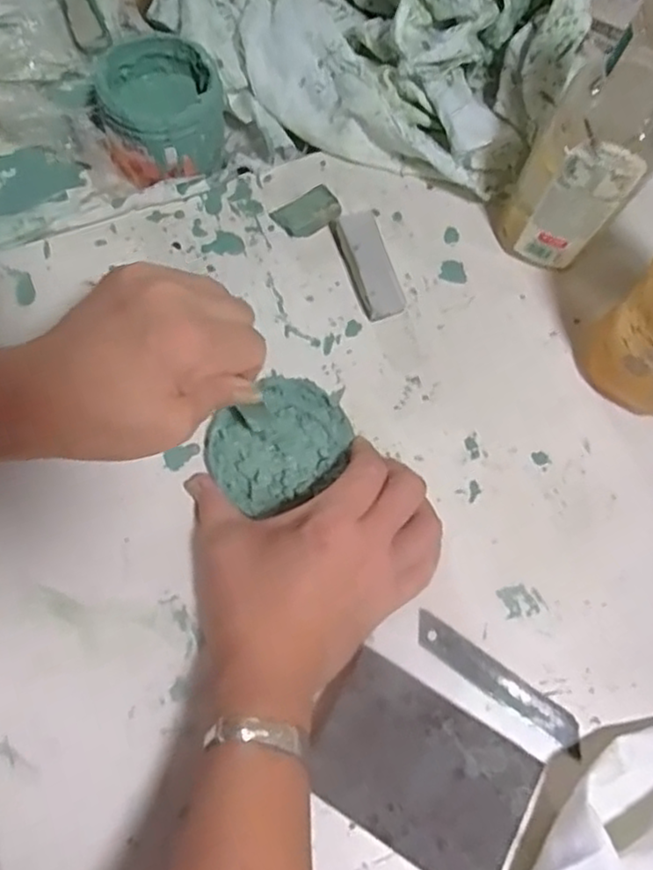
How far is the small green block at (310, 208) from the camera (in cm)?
46.9
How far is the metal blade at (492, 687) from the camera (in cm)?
36.6
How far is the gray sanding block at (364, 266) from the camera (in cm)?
44.9
